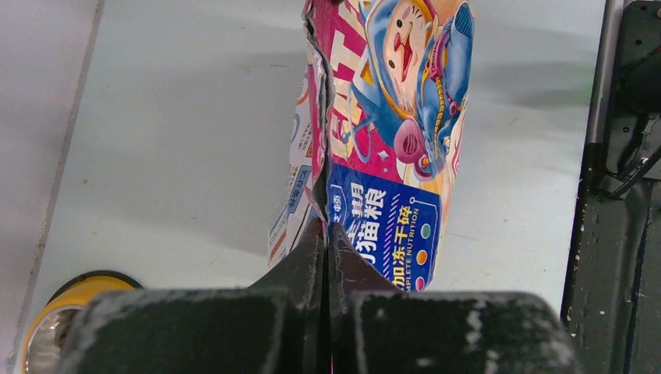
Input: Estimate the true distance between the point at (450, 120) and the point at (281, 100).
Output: Roughly 9.8 inches in a straight line.
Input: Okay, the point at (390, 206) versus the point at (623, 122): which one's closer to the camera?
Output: The point at (390, 206), it seems.
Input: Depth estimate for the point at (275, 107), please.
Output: The depth is 18.0 inches.
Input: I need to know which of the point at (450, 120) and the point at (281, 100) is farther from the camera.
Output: The point at (281, 100) is deeper.
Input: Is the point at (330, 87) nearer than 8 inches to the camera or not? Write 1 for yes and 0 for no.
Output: 1
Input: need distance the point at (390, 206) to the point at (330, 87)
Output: It comes to 4.1 inches.
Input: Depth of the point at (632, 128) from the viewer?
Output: Looks like 14.4 inches.
